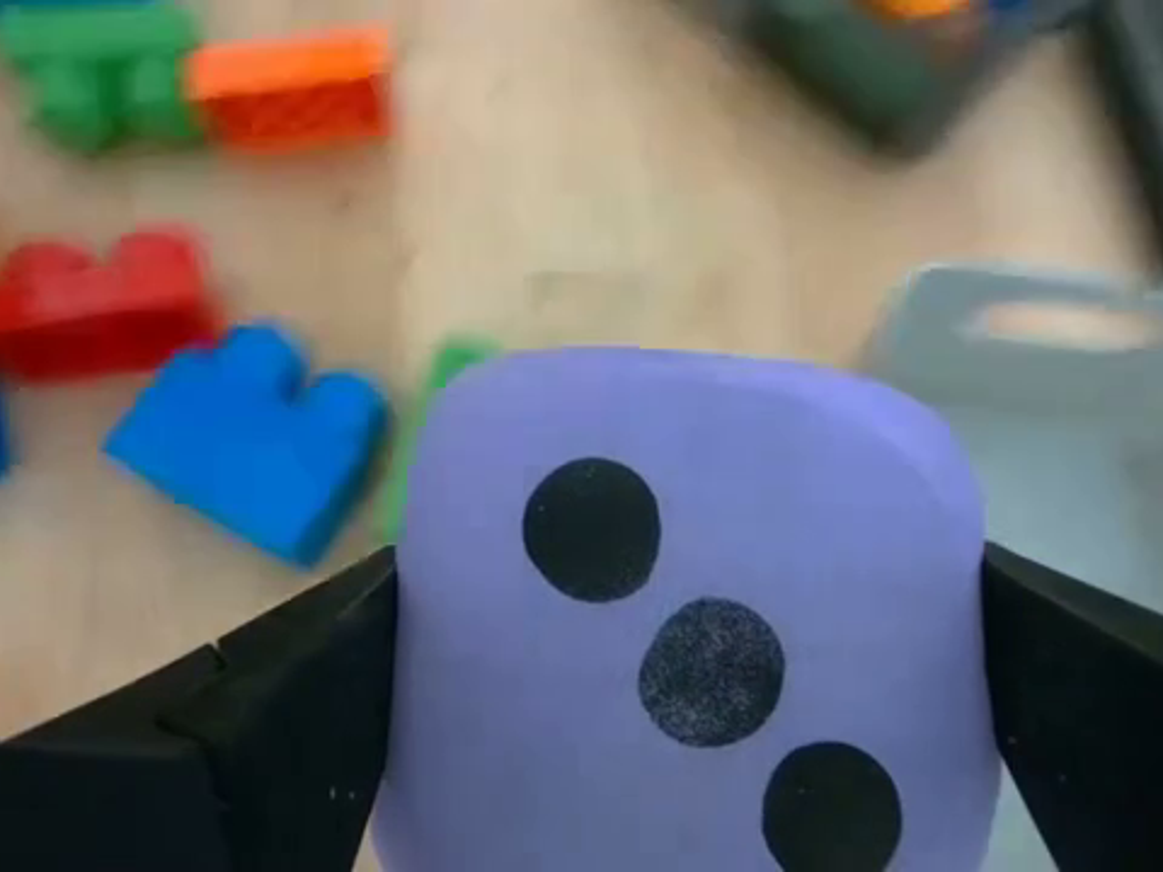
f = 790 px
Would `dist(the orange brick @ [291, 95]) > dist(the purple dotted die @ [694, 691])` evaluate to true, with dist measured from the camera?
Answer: yes
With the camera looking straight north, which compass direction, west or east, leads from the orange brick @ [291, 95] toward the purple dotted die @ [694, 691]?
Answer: east
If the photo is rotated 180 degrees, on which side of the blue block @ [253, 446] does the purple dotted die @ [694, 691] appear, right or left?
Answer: left
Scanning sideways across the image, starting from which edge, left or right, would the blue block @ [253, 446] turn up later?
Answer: right
